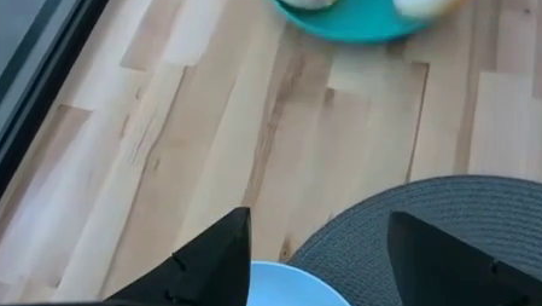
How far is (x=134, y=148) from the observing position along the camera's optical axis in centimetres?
37.2

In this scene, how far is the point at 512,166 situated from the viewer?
302mm

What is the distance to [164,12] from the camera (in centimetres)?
43.1

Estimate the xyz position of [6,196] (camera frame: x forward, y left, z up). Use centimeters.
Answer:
(37.6, 24.8, -4.1)

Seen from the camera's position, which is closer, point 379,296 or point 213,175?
point 379,296

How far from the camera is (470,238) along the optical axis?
28.5 cm

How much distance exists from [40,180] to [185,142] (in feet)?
0.472

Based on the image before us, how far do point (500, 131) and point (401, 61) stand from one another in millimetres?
105

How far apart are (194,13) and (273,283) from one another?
0.954 feet

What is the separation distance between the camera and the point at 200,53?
0.401 meters

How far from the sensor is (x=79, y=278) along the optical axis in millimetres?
332

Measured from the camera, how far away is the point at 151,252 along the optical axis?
1.082 feet

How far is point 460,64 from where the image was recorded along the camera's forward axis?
34.4cm

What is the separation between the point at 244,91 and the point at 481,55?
0.219 m

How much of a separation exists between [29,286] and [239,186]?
0.197 m

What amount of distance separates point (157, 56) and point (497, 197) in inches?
13.47

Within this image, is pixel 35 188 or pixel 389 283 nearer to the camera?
pixel 389 283

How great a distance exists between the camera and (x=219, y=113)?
370mm

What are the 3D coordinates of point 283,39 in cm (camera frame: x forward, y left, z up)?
(38.9, -1.3, 11.3)

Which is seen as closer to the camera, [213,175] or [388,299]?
[388,299]

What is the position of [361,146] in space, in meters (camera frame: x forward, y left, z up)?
(0.331, -0.078, 0.005)
